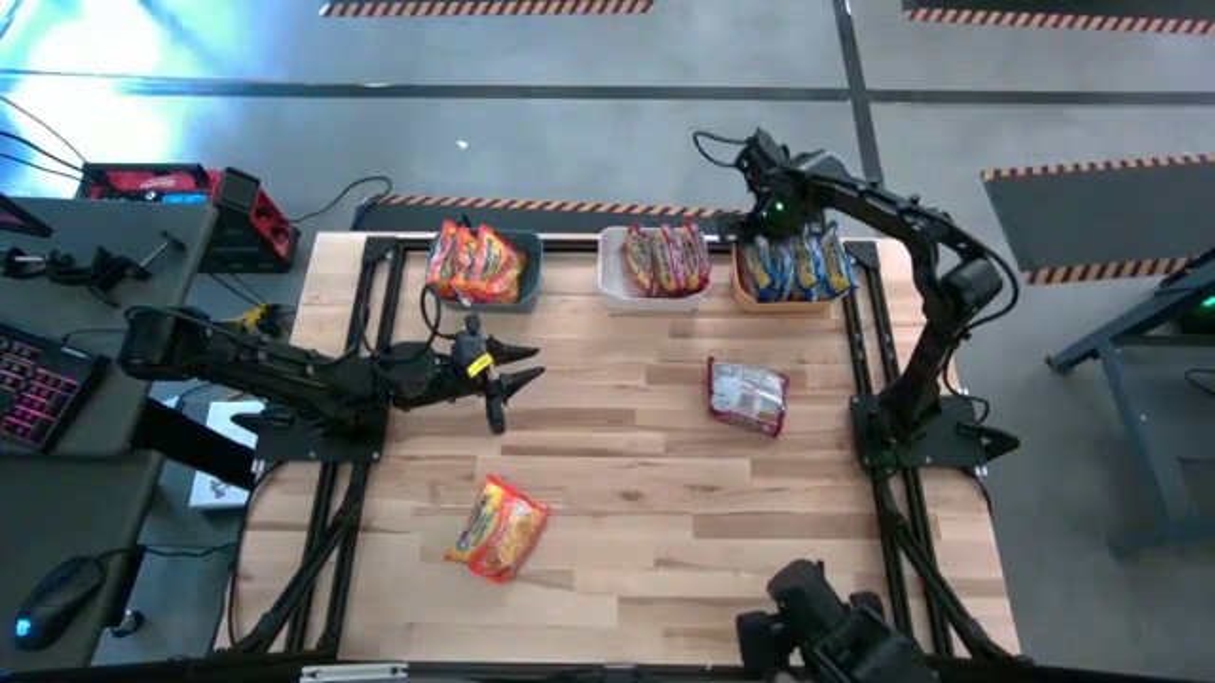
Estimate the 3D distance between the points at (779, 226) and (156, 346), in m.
0.852
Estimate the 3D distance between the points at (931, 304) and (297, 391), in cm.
85.1
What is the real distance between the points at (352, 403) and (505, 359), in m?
0.223
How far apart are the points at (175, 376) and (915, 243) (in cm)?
89.2
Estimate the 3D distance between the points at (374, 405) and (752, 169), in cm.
64.4
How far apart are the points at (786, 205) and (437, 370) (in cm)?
56.0
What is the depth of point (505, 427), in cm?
85.2
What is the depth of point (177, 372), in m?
0.703
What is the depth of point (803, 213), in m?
0.881
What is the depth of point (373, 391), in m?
0.834
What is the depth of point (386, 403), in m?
0.819
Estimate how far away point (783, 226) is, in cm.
95.1
